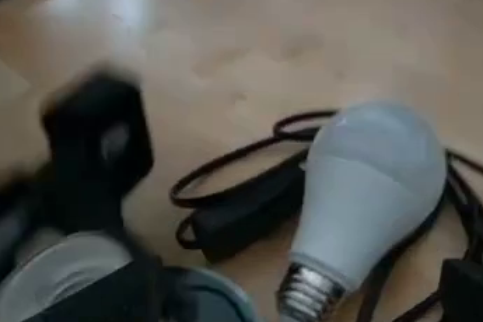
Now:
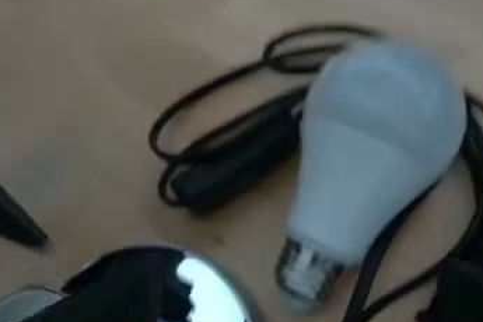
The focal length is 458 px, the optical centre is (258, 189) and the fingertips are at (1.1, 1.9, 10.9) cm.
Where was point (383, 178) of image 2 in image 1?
[379, 202]
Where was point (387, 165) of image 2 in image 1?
[382, 191]
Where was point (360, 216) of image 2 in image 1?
[360, 236]
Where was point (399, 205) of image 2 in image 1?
[397, 234]
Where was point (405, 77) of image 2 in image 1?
[395, 125]
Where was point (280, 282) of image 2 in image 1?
[284, 303]
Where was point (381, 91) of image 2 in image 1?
[375, 136]
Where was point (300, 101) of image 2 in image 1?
[306, 156]
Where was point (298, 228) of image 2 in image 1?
[302, 252]
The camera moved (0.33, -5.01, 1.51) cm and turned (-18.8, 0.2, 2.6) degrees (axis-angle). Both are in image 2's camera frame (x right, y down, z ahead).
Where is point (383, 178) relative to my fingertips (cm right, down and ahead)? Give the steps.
In image 1: (379, 202)
Lens distortion: small
Corrected for the turn = (379, 202) rotated by (18.8, -0.2, -2.6) degrees = (380, 42)
Shift in y = 42 − 178 = -136 px
Pixels from centre = 42 − 189 = -147 px
Depth = (focal length × move down − pixels from centre × move ahead) ÷ shift = (458 × (-5.01) − (-147) × 1.51) ÷ (-136) = (-2294.58 − (-221.97)) ÷ (-136) = -2072.61 ÷ (-136) = 15.2 cm
Right of the camera = (x − centre x) × depth ÷ focal length = (383 − 258) × 15.2 ÷ 458 = 4.1 cm
Down from the camera = (y − centre y) × depth ÷ focal length = (178 − 189) × 15.2 ÷ 458 = -0.4 cm
From the fingertips = (right, down, depth) − fingertips = (4.1, -0.4, 15.2) − (1.1, 1.9, 10.9) = (3.0, -2.3, 4.3) cm
Between the fingers? no
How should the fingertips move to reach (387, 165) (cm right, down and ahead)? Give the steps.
In image 1: (382, 191)
Lens distortion: small
Corrected for the turn = (382, 191) rotated by (18.8, -0.2, -2.6) degrees = (384, 29)
Shift in y = 29 − 165 = -136 px
Pixels from centre = 29 − 189 = -160 px
Depth = (focal length × move down − pixels from centre × move ahead) ÷ shift = (458 × (-5.01) − (-160) × 1.51) ÷ (-136) = (-2294.58 − (-241.6)) ÷ (-136) = -2052.98 ÷ (-136) = 15.1 cm
Right of the camera = (x − centre x) × depth ÷ focal length = (387 − 258) × 15.1 ÷ 458 = 4.3 cm
Down from the camera = (y − centre y) × depth ÷ focal length = (165 − 189) × 15.1 ÷ 458 = -0.8 cm
From the fingertips = (right, down, depth) − fingertips = (4.3, -0.8, 15.1) − (1.1, 1.9, 10.9) = (3.2, -2.7, 4.2) cm
Between the fingers? no
